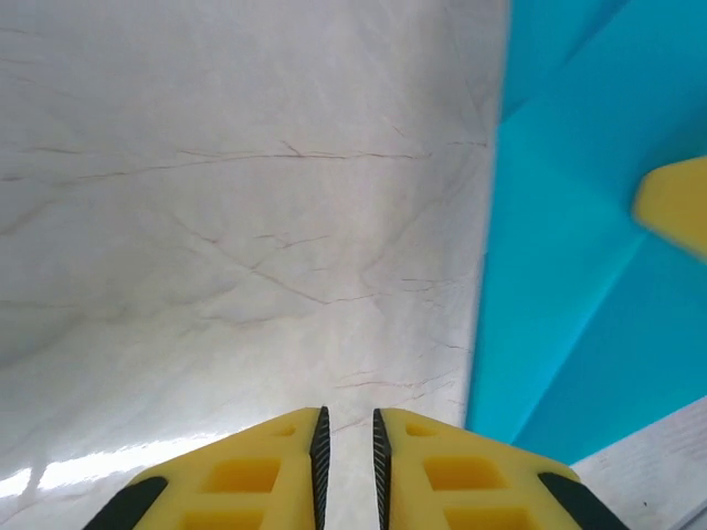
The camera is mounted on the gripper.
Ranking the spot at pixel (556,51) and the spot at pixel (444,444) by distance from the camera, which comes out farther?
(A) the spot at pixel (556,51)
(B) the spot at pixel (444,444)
(A)
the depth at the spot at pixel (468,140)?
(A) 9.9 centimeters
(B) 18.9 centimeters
(B)
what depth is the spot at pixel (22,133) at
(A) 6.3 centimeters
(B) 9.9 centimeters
(B)
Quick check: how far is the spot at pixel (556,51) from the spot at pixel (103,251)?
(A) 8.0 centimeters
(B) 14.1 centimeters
(B)
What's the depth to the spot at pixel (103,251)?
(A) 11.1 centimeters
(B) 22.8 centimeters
(A)
